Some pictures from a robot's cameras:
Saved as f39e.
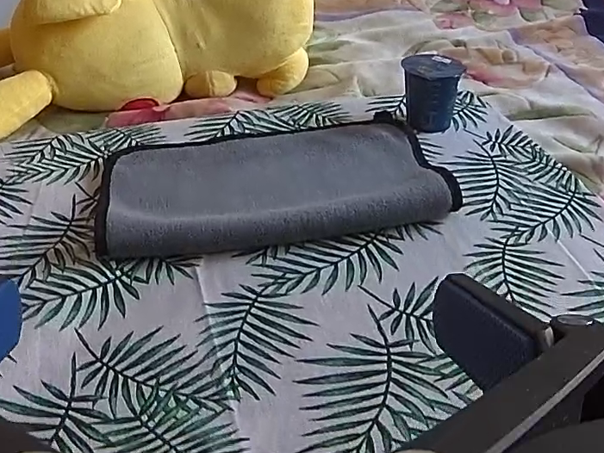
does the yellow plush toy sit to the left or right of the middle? left
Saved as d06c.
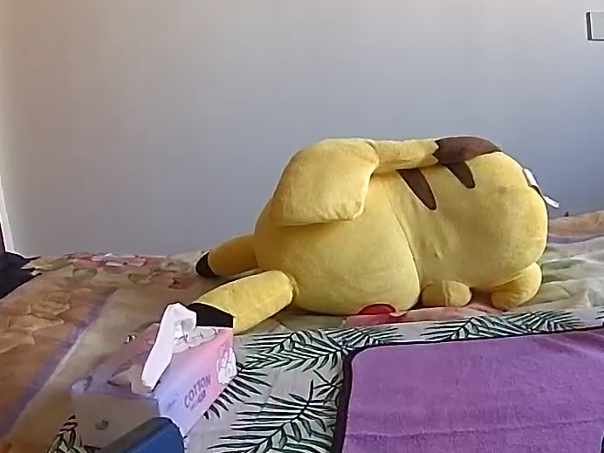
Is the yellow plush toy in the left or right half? right
